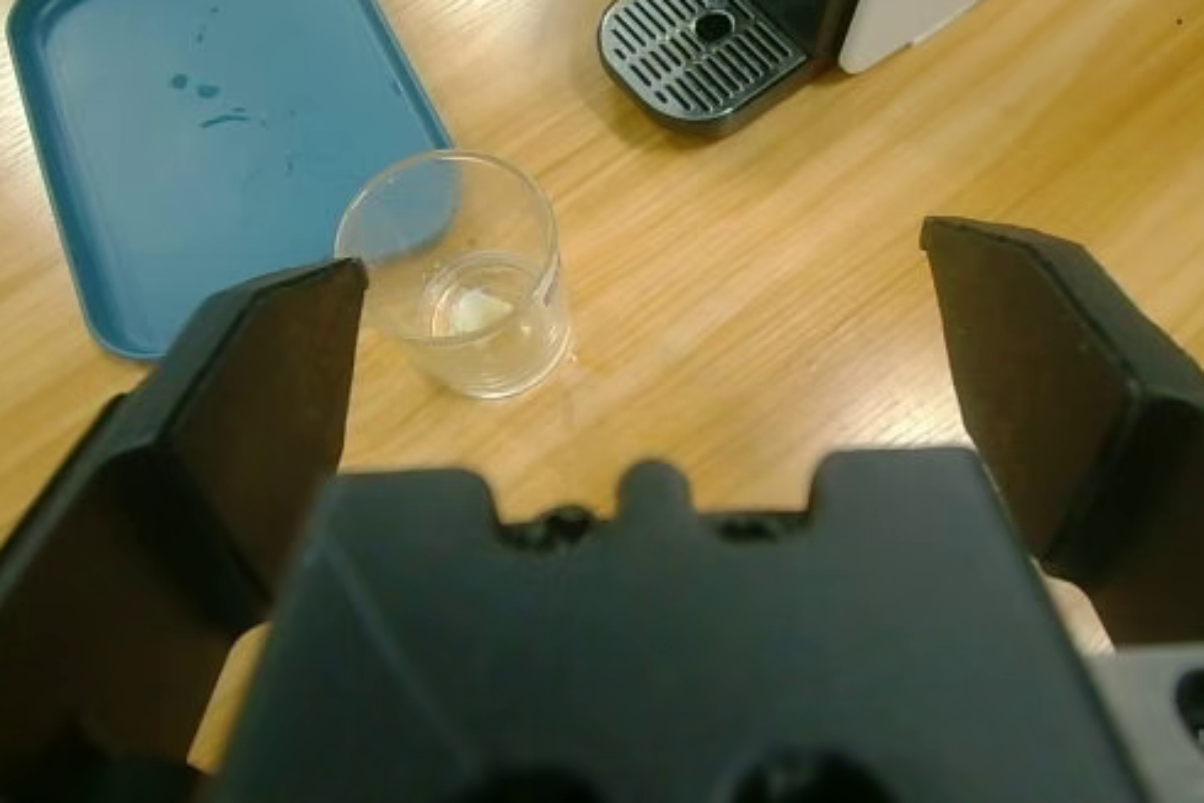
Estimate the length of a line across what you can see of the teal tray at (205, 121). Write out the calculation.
Real size: about 17.5 cm
Edges: (47, 195), (382, 15)
Apparent size = sqrt((382 - 47)^2 + (195 - 15)^2) = 380 px
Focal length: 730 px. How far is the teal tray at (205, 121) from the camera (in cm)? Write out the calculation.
Distance from the camera = focal length * real size / apparent size = 730 * 17.5 / 380 = 33.6 cm
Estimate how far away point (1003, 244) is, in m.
0.098
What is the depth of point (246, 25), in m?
0.372
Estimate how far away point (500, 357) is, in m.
0.268
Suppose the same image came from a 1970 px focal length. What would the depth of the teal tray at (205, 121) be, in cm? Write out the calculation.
Distance from the camera = focal length * real size / apparent size = 1970 * 17.5 / 380 = 90.7 cm
